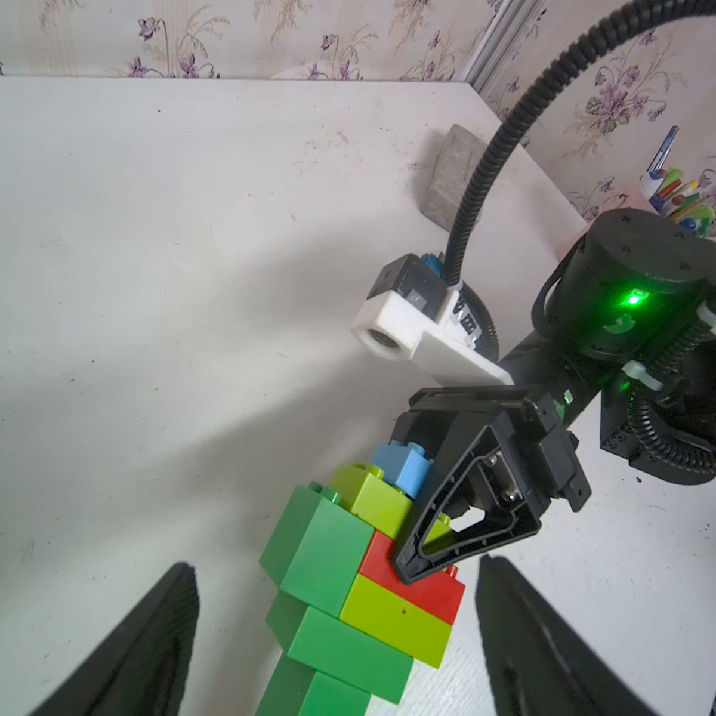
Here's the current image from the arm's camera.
Q1. Current distance from fingertips to the small blue brick at (x=399, y=458)? [centimeters]
A1. 10.9 cm

